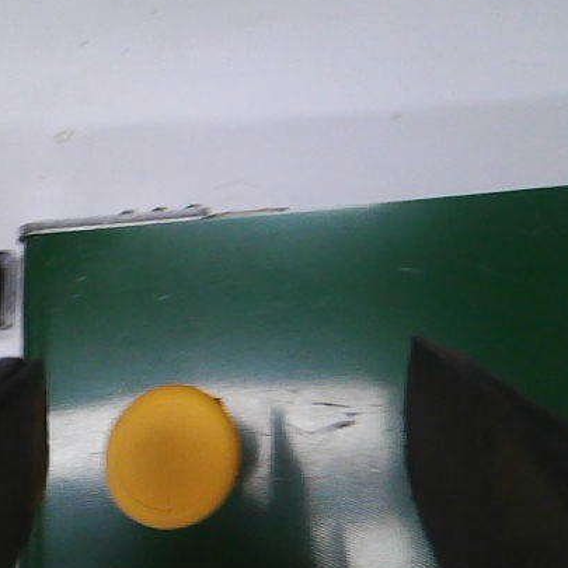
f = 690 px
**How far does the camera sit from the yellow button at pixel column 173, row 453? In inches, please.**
7.8 in

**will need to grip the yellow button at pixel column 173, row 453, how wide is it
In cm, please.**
3.9 cm

